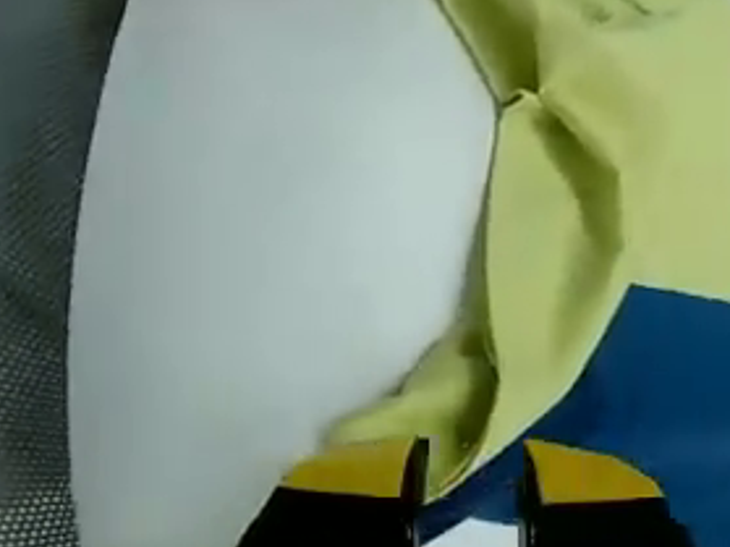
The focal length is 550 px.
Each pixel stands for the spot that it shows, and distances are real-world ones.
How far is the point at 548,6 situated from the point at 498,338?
14.2cm

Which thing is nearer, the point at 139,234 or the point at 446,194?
the point at 139,234

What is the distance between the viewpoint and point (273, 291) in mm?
183

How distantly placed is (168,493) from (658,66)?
0.883 feet

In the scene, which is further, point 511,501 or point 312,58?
point 312,58

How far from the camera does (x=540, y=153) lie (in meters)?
0.204

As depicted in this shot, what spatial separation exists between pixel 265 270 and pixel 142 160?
62mm

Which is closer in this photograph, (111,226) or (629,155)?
(111,226)

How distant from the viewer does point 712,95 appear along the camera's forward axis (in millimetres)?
238

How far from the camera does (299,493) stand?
0.094 metres

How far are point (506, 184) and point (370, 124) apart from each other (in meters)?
0.057

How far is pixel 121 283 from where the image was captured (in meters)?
0.176

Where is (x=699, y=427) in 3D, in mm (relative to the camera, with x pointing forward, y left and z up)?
(185, -128, -67)

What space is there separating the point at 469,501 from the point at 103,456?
11.8 cm

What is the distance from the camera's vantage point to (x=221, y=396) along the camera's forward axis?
0.561ft

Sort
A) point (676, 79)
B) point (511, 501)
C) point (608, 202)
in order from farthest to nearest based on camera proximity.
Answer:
point (676, 79)
point (608, 202)
point (511, 501)

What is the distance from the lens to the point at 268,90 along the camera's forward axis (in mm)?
204

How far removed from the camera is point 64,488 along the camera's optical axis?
0.156 meters

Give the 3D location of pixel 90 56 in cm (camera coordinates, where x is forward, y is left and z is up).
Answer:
(20.0, 11.9, 8.5)

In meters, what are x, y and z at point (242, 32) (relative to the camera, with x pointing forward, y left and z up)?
(0.210, 0.054, 0.097)

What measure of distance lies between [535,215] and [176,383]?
0.139 meters

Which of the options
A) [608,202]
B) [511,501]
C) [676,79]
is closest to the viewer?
[511,501]

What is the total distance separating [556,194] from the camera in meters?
0.201
